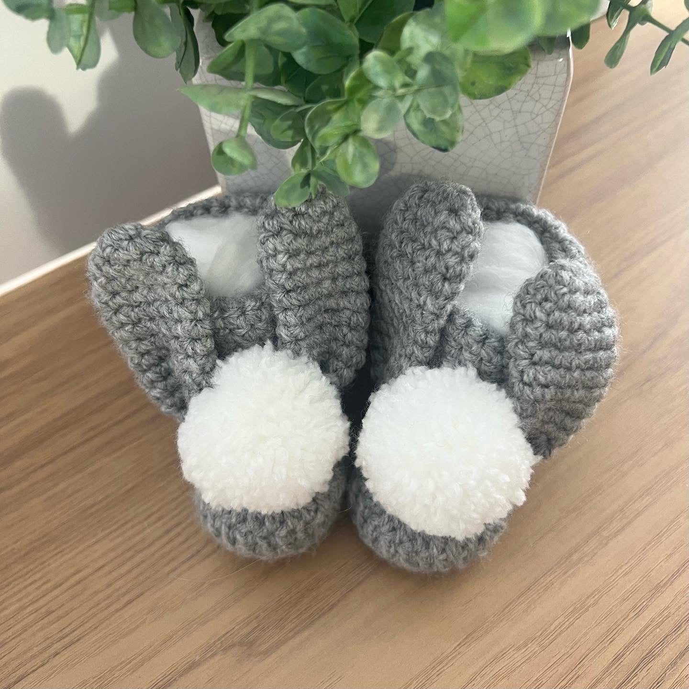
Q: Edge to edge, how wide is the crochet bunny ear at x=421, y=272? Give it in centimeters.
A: 2.4 cm
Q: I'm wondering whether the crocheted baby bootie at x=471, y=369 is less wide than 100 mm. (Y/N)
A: Y
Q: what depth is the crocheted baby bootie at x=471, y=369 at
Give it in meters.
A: 0.289 m
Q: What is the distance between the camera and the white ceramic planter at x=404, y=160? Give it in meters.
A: 0.311 m
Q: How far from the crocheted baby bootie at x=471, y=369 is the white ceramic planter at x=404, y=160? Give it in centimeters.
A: 6.6 cm
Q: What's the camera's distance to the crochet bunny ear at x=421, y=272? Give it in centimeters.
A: 29.3 cm
